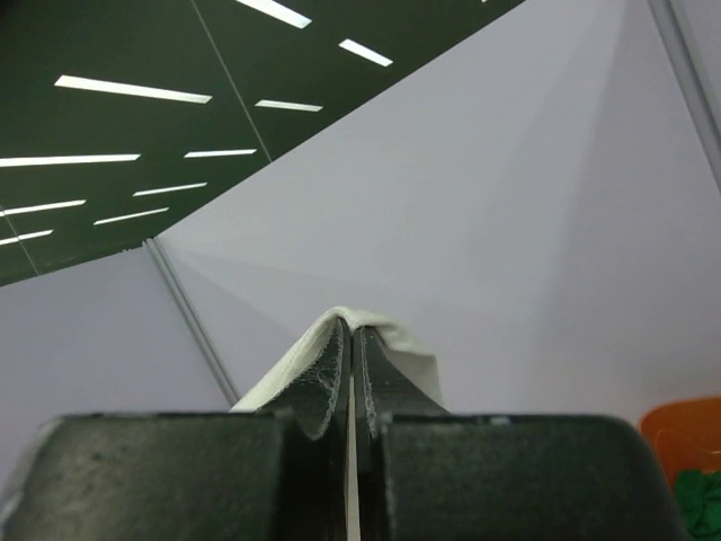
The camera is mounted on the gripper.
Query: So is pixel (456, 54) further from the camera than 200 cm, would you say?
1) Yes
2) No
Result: 2
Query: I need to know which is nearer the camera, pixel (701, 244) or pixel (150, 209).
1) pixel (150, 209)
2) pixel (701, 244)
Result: 2
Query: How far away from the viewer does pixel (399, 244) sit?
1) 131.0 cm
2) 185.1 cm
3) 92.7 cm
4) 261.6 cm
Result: 3
